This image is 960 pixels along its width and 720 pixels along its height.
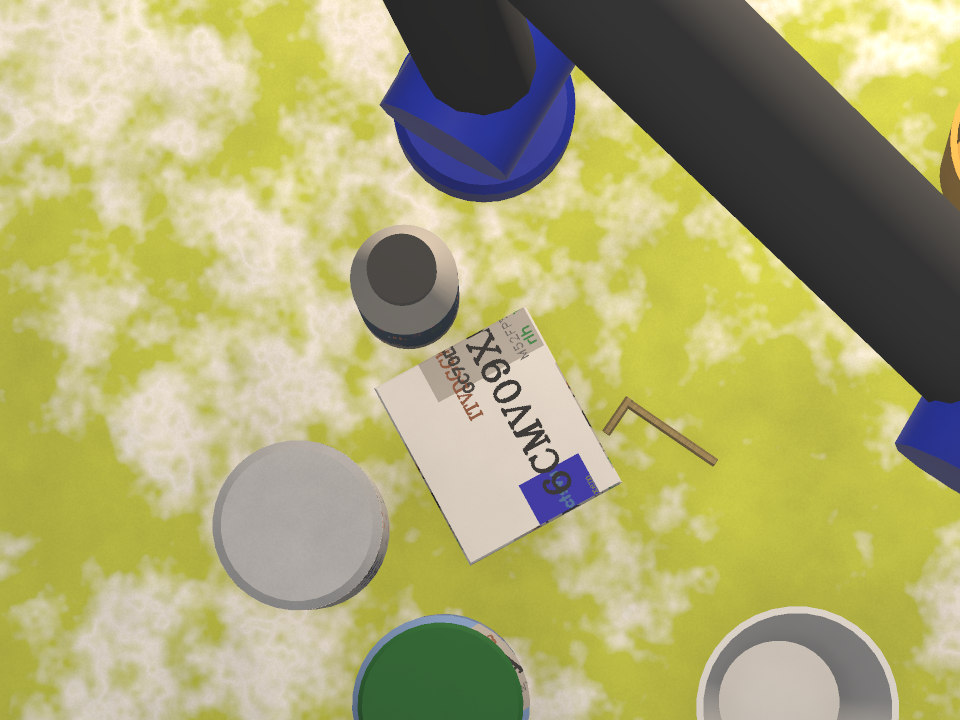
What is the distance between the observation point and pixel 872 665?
4.399 feet

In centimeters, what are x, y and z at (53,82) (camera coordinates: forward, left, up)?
(143.6, 20.3, 13.2)

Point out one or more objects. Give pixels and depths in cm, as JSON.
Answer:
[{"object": "box", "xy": [498, 435], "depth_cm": 139.2}, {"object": "bottle", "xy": [405, 286], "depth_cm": 129.4}]

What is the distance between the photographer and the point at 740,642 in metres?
1.36

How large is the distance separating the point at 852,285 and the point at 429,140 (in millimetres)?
452

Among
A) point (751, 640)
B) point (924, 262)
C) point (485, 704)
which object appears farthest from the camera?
point (751, 640)

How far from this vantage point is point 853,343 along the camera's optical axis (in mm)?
1426

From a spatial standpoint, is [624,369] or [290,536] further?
[624,369]

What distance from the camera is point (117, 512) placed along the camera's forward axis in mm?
1420

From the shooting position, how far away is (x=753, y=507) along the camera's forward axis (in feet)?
4.66

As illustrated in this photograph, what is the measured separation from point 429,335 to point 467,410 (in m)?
0.04

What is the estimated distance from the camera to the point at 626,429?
142.3 cm

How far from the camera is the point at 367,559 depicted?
51.58 inches

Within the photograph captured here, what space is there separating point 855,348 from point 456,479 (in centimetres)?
20.1

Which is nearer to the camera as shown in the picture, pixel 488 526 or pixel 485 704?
pixel 485 704

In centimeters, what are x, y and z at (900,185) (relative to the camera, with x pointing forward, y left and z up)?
(91.2, -12.7, 5.3)

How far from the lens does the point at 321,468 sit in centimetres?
131.2

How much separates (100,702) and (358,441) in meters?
0.17
